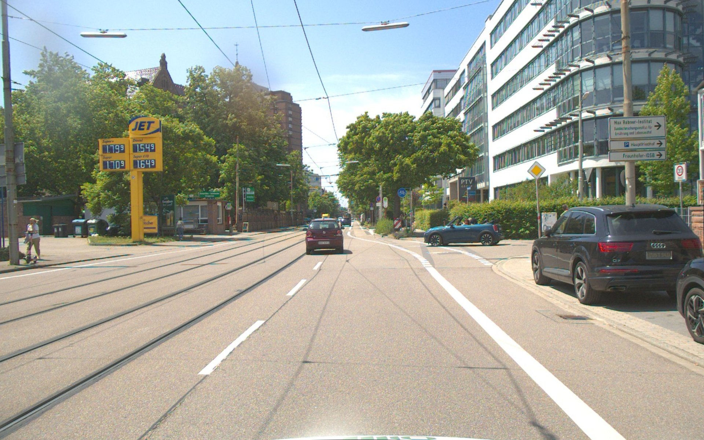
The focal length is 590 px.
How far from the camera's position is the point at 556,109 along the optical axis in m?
42.8

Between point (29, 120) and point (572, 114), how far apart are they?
4849 cm

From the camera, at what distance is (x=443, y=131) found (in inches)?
1810

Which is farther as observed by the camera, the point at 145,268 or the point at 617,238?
the point at 145,268

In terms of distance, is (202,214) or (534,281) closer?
(534,281)

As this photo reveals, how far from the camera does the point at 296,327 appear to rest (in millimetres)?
8539

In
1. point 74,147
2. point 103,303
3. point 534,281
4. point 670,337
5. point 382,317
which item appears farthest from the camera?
point 74,147

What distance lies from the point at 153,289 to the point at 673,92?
31043mm

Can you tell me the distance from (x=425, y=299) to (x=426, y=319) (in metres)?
2.26

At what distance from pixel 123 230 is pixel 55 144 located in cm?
2335

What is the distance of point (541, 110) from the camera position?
4664cm

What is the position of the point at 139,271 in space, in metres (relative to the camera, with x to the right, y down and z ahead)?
(-7.27, 1.73, 19.69)

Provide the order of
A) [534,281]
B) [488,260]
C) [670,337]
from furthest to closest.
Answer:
[488,260], [534,281], [670,337]

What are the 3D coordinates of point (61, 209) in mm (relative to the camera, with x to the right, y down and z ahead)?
(-28721, -642, 57453)

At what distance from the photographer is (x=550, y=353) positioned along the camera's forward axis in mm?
7015

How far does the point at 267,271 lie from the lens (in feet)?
58.5

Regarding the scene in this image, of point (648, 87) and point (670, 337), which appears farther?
point (648, 87)

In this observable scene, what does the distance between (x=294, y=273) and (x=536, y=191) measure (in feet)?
86.0

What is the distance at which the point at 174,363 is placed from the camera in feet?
21.2

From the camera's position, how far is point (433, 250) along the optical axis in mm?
26753

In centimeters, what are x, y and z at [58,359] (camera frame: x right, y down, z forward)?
(-345, 158, 683)

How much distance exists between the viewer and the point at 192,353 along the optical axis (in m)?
6.99

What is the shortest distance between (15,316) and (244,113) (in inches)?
2811
